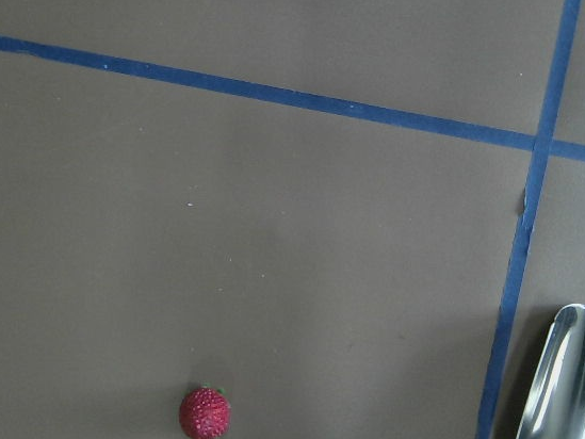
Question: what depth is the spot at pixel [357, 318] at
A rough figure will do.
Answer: About 32 centimetres

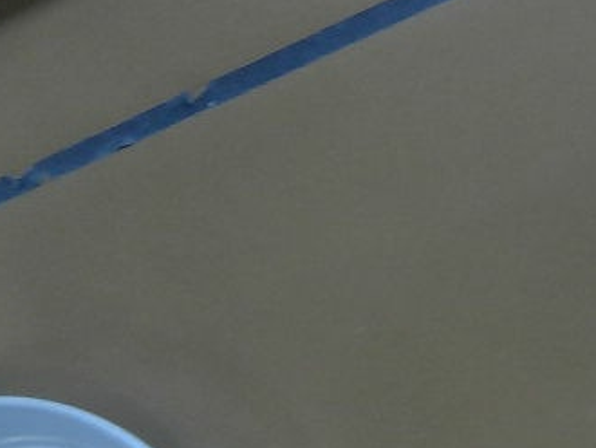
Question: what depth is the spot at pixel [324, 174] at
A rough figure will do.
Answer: About 31 centimetres

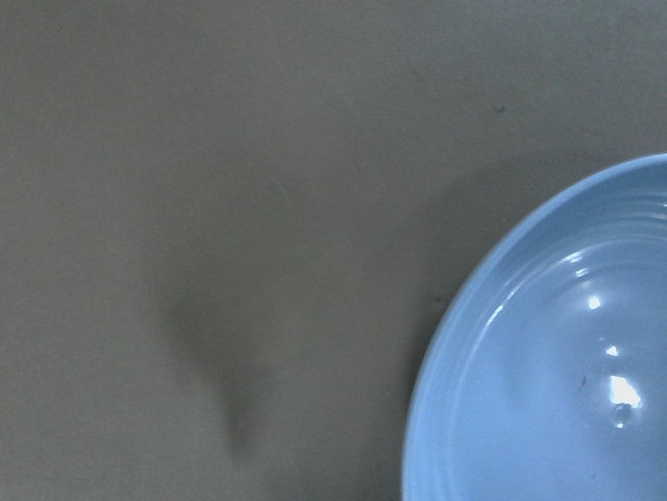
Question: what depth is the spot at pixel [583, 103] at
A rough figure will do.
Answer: About 18 centimetres

